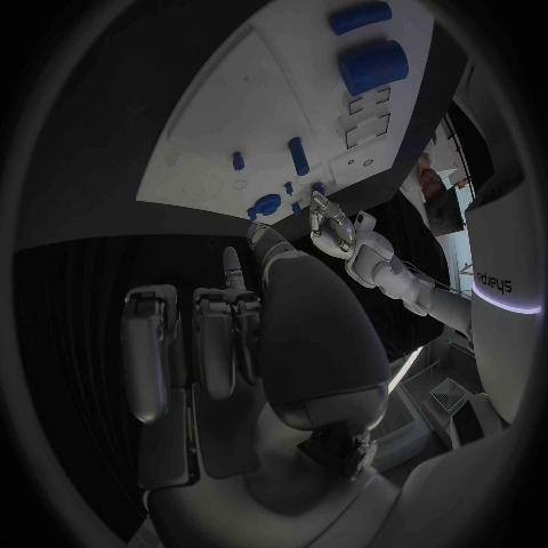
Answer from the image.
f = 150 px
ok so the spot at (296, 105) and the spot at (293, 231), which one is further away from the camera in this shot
The spot at (293, 231)
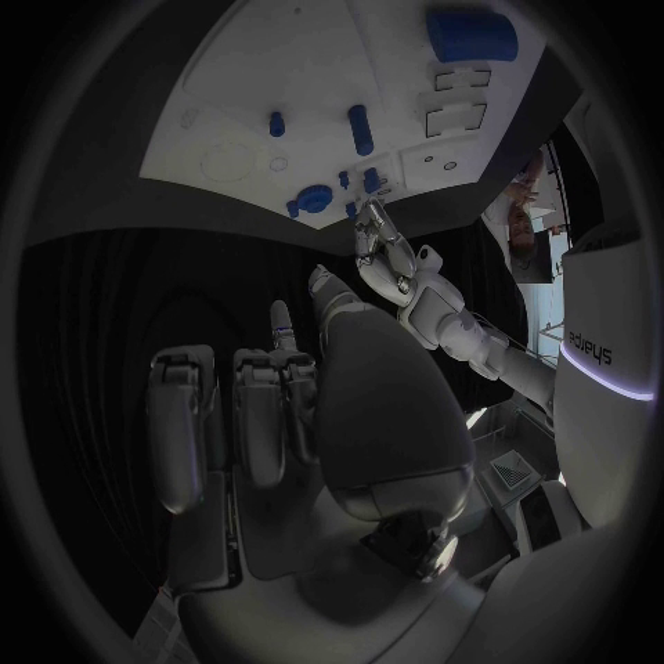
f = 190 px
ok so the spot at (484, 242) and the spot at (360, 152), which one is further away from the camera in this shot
The spot at (484, 242)
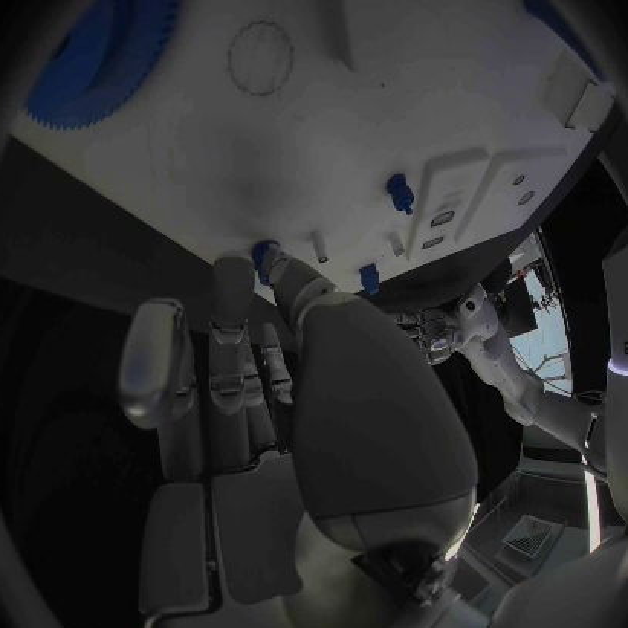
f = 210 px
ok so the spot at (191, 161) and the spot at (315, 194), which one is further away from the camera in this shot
The spot at (315, 194)
